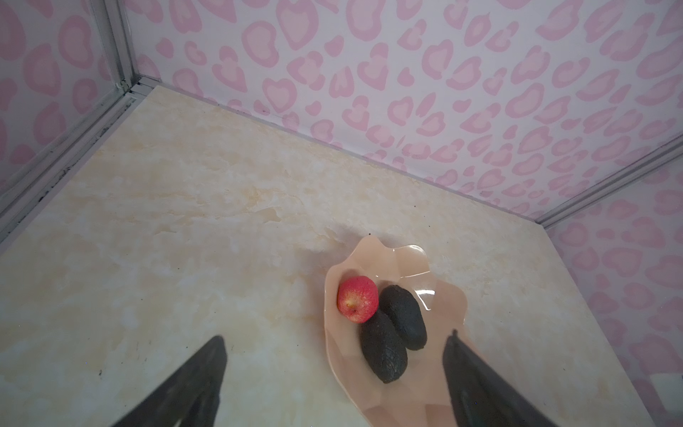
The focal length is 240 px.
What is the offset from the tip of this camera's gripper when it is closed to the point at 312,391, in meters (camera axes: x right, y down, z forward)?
(-0.025, 0.156, 0.201)

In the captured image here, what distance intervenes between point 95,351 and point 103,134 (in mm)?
331

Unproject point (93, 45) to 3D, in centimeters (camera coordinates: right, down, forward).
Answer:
(-41.3, -27.0, 41.0)

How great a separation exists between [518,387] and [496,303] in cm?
13.8

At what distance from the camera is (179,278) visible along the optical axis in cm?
30.7

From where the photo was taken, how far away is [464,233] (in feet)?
1.946

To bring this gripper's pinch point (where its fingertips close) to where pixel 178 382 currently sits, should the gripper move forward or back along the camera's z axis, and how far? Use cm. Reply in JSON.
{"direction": "back", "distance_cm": 2.4}

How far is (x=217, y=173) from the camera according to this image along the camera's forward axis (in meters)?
0.415

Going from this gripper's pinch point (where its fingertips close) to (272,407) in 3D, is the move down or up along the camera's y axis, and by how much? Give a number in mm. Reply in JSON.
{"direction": "down", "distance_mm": 157}

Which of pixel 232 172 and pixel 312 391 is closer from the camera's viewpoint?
pixel 312 391

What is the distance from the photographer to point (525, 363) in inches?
17.52

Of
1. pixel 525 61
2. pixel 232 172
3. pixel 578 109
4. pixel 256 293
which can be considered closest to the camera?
pixel 256 293

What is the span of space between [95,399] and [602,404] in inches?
31.63

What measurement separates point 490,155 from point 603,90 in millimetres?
219

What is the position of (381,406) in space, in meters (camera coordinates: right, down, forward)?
(0.059, 0.219, 0.290)

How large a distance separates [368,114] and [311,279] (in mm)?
373

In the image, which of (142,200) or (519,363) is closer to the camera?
(142,200)

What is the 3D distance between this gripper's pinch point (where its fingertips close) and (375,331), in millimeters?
252

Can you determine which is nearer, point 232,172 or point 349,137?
point 232,172

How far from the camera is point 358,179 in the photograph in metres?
0.548

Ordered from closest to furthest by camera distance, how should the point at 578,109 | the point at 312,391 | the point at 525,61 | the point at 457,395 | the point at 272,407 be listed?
the point at 457,395
the point at 272,407
the point at 312,391
the point at 525,61
the point at 578,109

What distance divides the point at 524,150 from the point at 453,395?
2.351 ft

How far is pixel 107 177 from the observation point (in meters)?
0.342

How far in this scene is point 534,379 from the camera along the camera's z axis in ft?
1.417

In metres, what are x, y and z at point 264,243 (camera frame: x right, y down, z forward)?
(-0.109, 0.046, 0.377)

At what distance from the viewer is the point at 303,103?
20.97 inches

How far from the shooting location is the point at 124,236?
0.310 meters
